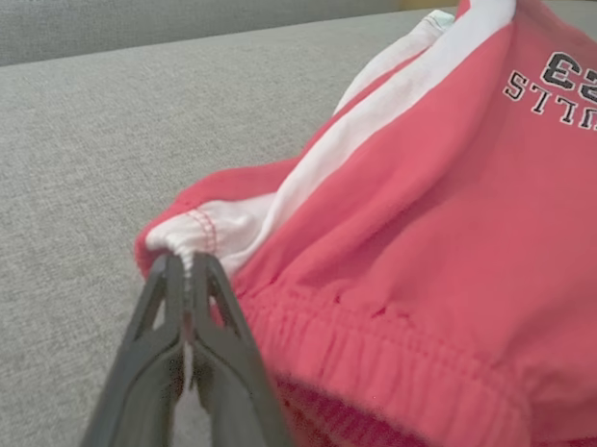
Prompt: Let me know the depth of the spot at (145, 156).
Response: approximately 17.9 cm

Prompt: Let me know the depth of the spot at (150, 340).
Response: approximately 7.4 cm

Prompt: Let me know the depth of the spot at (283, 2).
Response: approximately 51.5 cm

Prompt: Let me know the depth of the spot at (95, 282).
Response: approximately 13.2 cm

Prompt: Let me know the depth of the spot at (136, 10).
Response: approximately 41.2 cm

